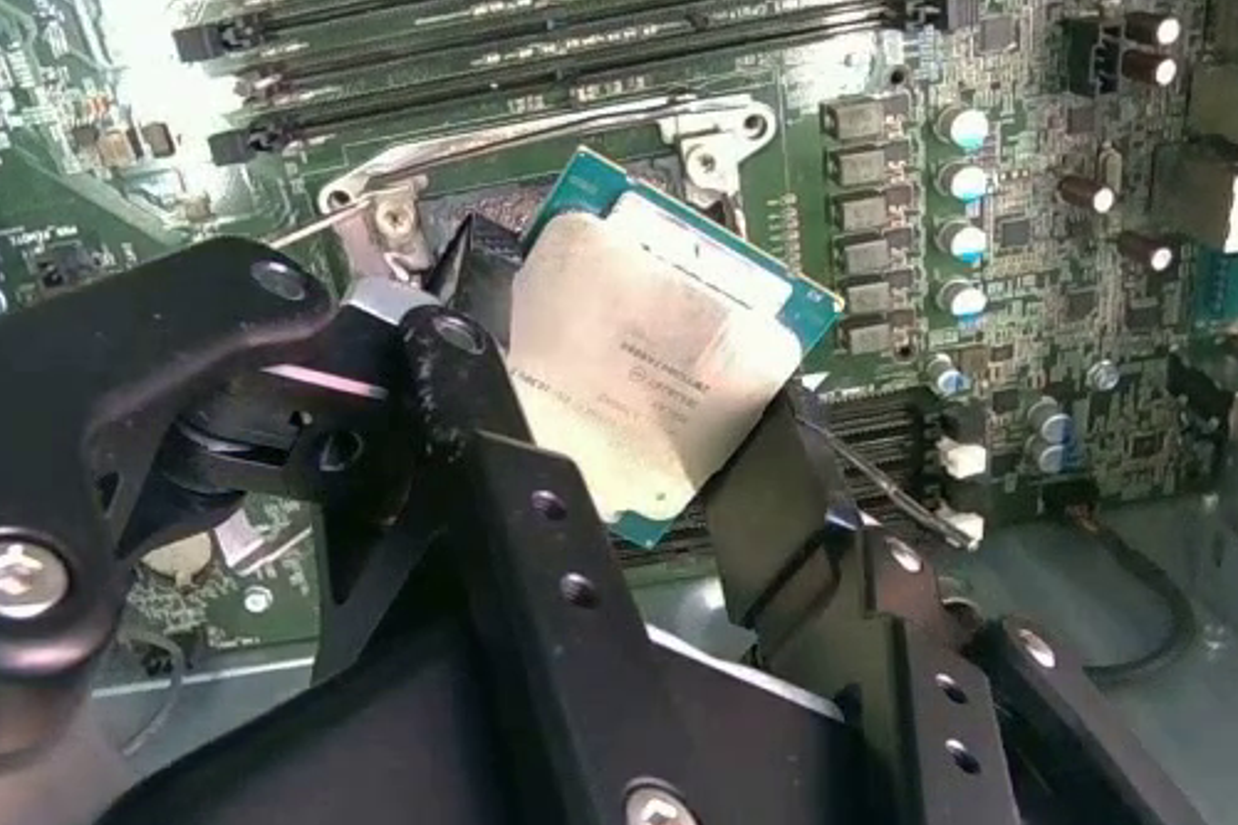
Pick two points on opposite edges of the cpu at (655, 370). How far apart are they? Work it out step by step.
True size ≈ 4.3 cm
Edge pixels: (515, 284), (751, 430)
Size in pixels = √((751 − 515)² + (430 − 284)²) = 278 px
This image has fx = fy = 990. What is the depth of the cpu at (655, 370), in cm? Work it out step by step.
Depth = focal length × true size / size in pixels = 990 × 4.3 / 278 = 15.3 cm
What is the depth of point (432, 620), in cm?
8.5
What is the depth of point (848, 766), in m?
0.089
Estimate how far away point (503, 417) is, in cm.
10.5
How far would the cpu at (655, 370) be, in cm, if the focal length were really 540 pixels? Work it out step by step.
Depth = focal length × true size / size in pixels = 540 × 4.3 / 278 = 8.4 cm
